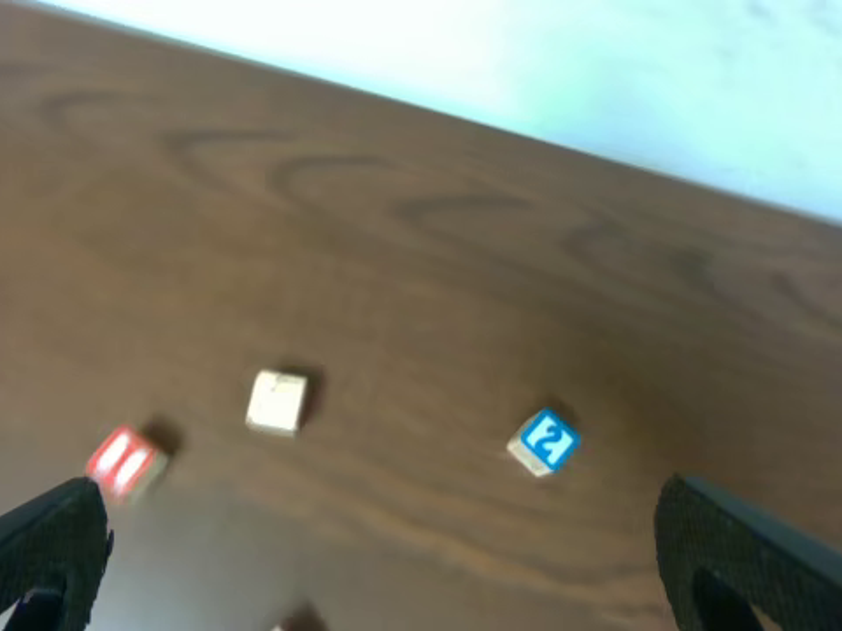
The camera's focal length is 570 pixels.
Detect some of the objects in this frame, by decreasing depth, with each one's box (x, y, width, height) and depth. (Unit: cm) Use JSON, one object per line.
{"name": "white cube", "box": [246, 370, 61, 65], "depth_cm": 35.9}
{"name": "blue number cube", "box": [507, 408, 74, 69], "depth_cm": 35.8}
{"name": "red cube", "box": [86, 428, 81, 73], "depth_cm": 33.8}

